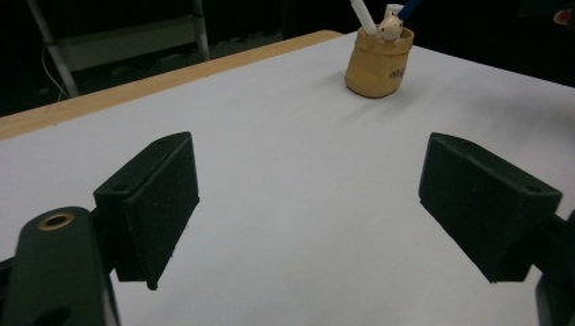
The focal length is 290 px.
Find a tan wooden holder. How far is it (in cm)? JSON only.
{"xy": [377, 60], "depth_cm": 37.2}
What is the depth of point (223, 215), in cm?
23.5
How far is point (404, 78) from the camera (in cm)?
46.3
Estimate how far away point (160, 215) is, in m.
0.079
